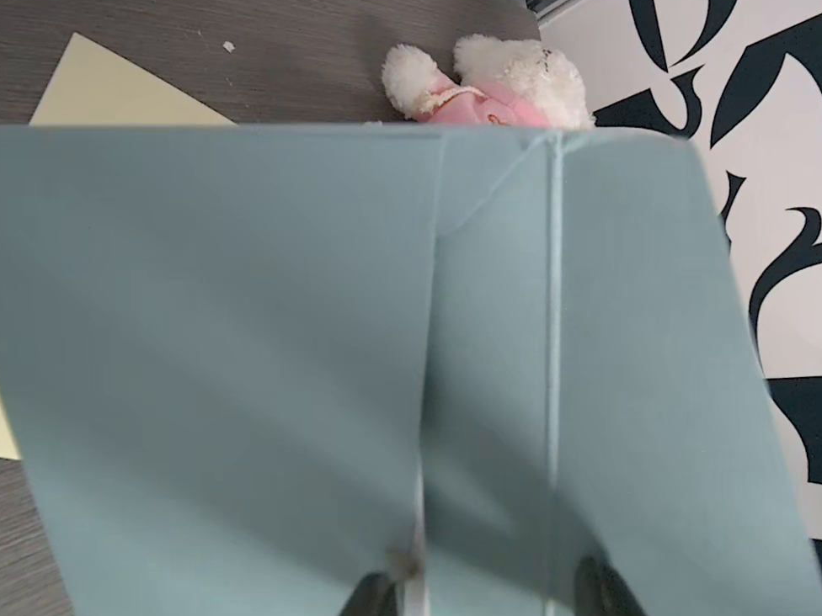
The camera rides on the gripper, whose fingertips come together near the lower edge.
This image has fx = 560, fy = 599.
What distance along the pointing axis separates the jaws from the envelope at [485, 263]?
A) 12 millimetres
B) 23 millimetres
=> A
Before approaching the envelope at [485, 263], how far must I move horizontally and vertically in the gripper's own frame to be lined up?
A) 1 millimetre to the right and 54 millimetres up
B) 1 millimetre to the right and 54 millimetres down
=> A
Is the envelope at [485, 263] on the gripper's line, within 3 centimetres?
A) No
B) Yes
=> A
